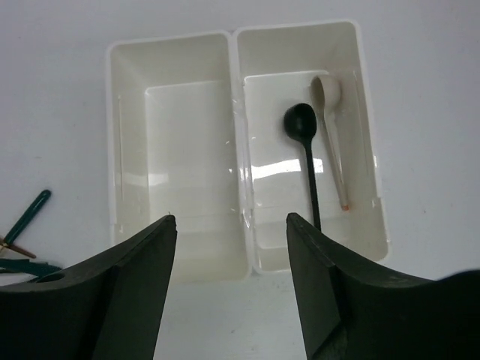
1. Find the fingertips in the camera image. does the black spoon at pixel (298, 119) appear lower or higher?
higher
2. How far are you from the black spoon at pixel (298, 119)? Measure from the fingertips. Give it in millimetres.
255
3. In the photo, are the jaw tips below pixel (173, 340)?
no
